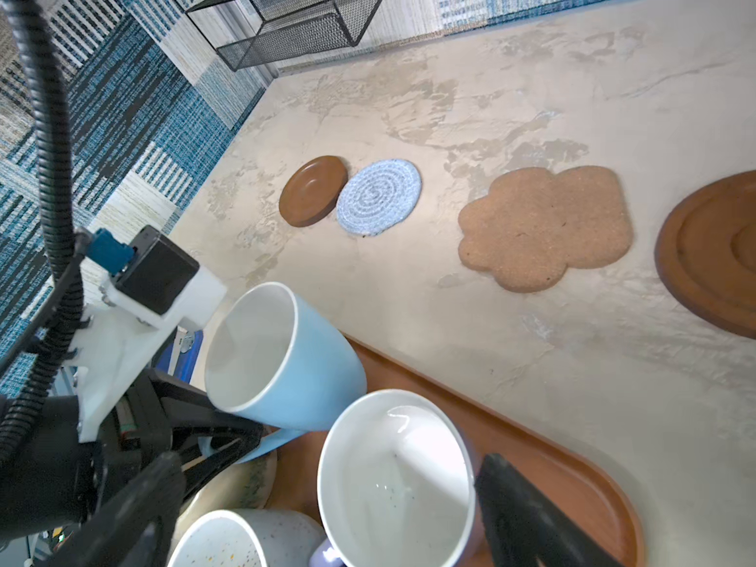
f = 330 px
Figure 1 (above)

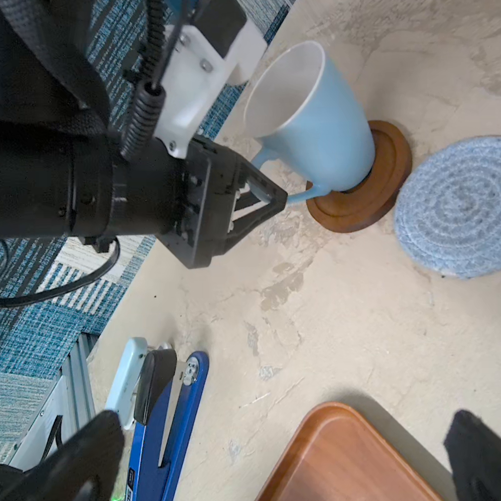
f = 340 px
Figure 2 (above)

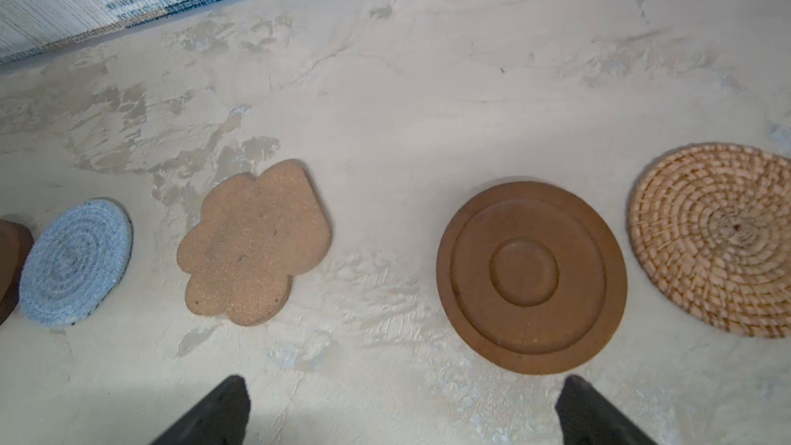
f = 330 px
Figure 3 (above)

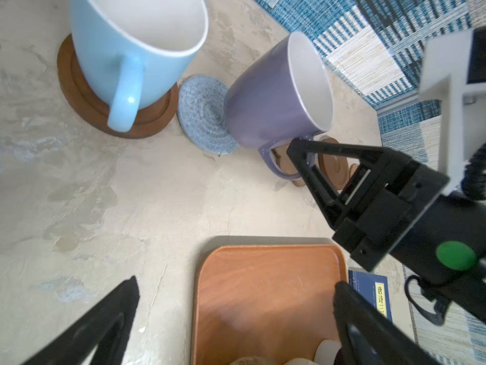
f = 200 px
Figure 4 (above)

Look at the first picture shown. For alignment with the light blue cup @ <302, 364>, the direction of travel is left.
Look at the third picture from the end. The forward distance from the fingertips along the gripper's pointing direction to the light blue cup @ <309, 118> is 19.0 centimeters.
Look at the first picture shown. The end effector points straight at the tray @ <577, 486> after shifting 15.0 centimeters right and 10.1 centimeters down.
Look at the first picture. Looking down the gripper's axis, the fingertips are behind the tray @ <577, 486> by 6.3 centimeters.
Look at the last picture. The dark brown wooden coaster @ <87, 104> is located 19.3 centimeters from the end effector's fingertips.
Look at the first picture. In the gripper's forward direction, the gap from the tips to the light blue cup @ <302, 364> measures 9.4 centimeters.
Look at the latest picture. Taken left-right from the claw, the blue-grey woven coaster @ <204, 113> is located 3.6 centimeters left.
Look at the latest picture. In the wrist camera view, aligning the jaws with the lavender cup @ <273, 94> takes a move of 3.5 centimeters right and 6.8 centimeters up.
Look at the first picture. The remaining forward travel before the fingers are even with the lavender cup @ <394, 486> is 8.9 centimeters.
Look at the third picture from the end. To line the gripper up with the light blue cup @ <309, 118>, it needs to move 2.1 centimeters right.
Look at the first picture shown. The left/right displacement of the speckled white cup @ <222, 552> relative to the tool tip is 7.2 centimeters left.
